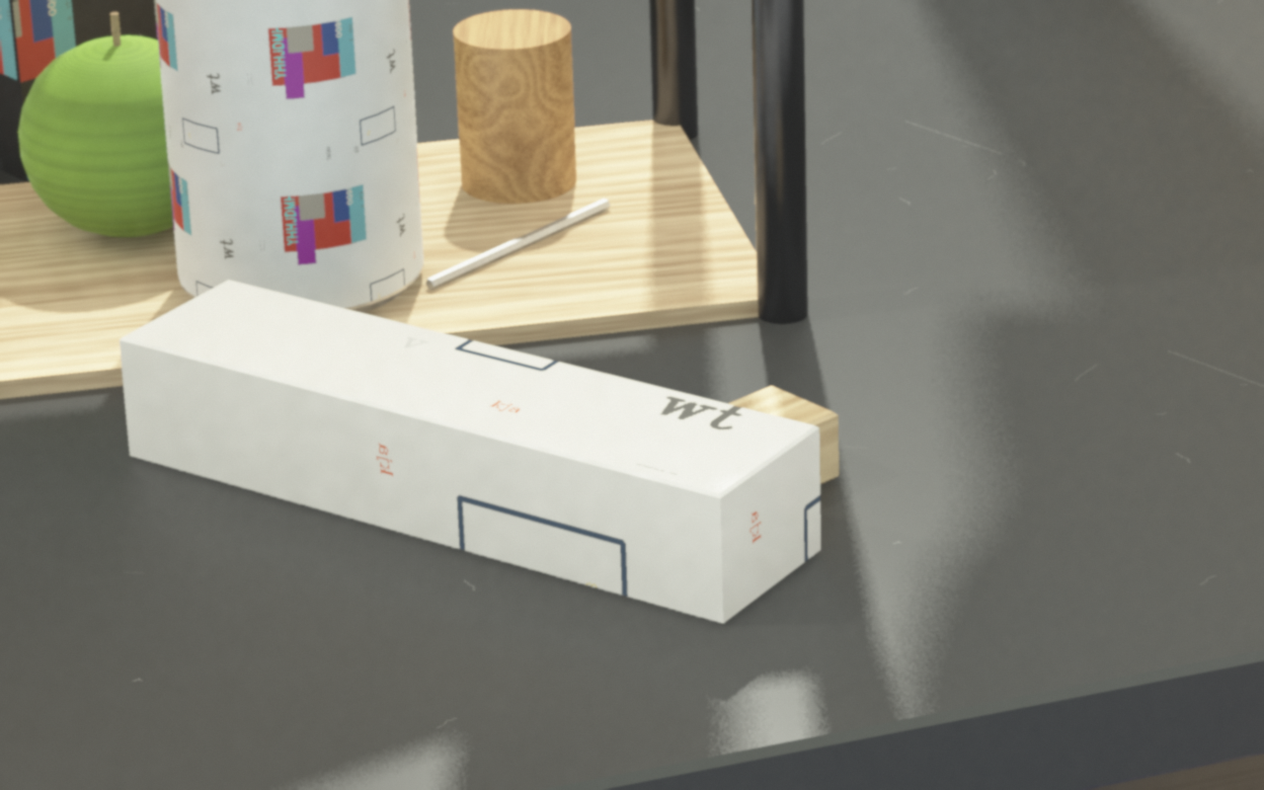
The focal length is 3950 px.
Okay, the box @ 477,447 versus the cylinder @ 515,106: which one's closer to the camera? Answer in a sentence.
I'd say the box.
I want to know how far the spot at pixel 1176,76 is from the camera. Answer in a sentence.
The camera is 134.9 centimeters from the spot at pixel 1176,76.
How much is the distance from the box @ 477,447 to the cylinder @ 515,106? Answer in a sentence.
I'd say 23.5 centimeters.
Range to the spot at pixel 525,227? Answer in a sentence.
The camera is 122.8 centimeters from the spot at pixel 525,227.
